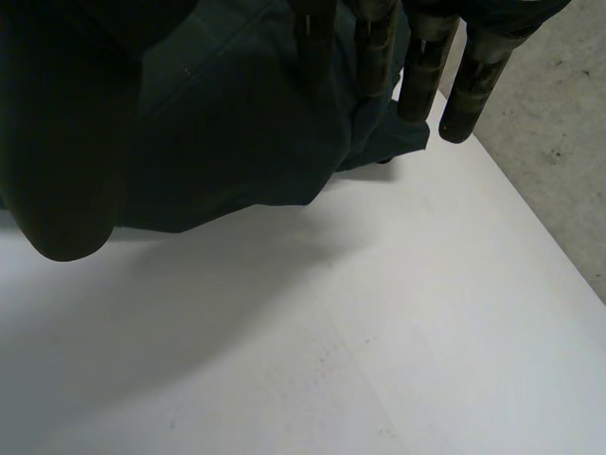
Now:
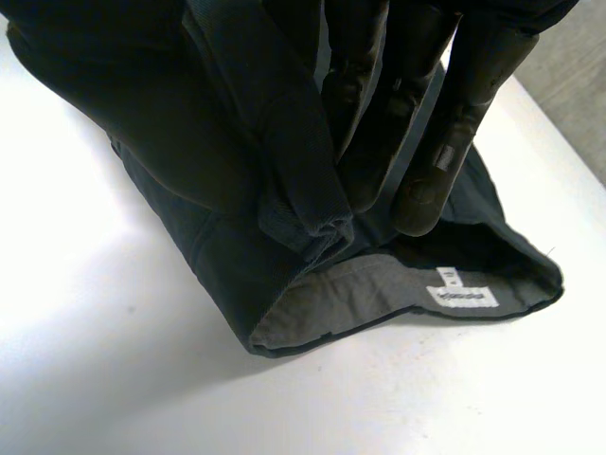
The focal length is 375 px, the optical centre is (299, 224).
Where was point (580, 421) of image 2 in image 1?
[494, 416]
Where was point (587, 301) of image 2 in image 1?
[493, 283]
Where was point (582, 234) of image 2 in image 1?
[485, 215]
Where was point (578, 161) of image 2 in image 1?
[476, 144]
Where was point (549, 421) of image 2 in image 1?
[465, 425]
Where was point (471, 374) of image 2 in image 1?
[380, 389]
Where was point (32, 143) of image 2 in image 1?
out of view
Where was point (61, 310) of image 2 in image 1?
out of view
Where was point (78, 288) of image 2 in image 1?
out of view
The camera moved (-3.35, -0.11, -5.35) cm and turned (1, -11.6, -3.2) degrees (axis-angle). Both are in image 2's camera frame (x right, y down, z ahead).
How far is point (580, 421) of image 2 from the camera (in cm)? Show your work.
Match in image 1: (494, 416)
Lens distortion: small
Without the rotation = (494, 416) rotated by (-1, 11.6, 3.2) degrees = (592, 467)
Disparity in y = 467 − 421 = 46 px
Pixels from centre = 467 − 224 = 243 px
Depth = (focal length × move down − pixels from centre × move ahead) / disparity = (375 × (-0.11) − 243 × (-5.35)) / 46 = (-41.25 − (-1300.05)) / 46 = 1258.8 / 46 = 27.4 cm
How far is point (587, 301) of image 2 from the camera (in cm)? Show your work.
Match in image 1: (493, 283)
Lens distortion: small
Without the rotation = (493, 283) rotated by (-1, 11.6, 3.2) degrees = (598, 313)
Disparity in y = 313 − 301 = 12 px
Pixels from centre = 313 − 224 = 89 px
Depth = (focal length × move down − pixels from centre × move ahead) / disparity = (375 × (-0.11) − 89 × (-5.35)) / 12 = (-41.25 − (-476.15)) / 12 = 434.9 / 12 = 36.2 cm
